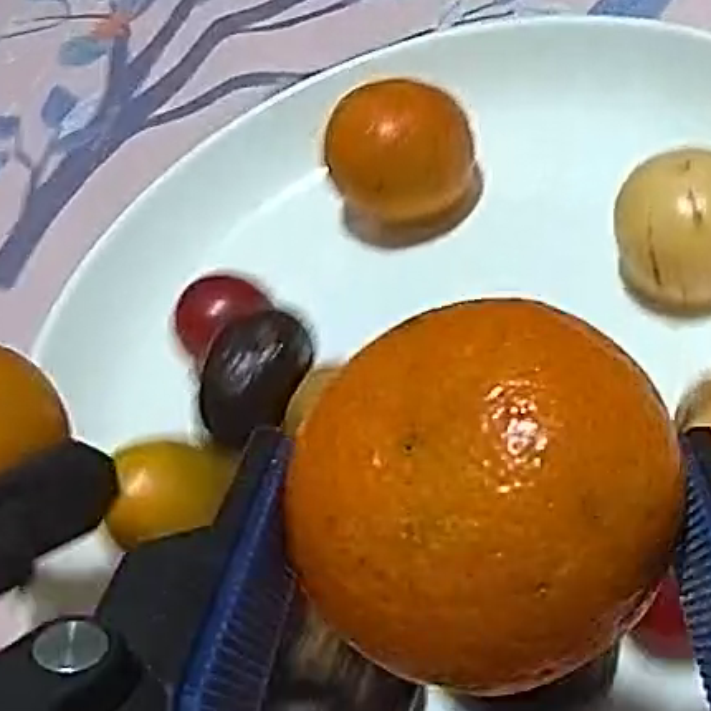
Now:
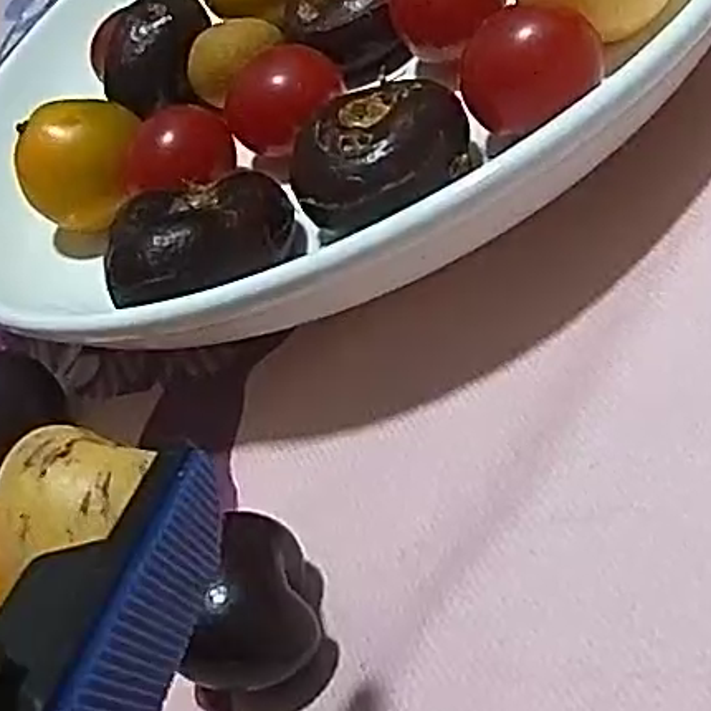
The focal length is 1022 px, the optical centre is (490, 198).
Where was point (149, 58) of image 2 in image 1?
[251, 395]
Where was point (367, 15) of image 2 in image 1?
hidden
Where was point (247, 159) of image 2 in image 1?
hidden
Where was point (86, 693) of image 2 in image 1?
on the gripper
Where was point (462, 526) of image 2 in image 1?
out of view
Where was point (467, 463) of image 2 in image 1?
out of view
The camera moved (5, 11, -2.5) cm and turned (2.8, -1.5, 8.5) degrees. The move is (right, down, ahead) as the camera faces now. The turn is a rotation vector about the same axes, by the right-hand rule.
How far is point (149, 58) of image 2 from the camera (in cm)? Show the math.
In image 1: (251, 395)
Lens distortion: too large to triangulate
Depth by eye ≈ 27.2 cm
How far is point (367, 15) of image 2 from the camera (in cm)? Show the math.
In image 1: hidden, so can't triangulate
Depth by eye ≈ 26.4 cm
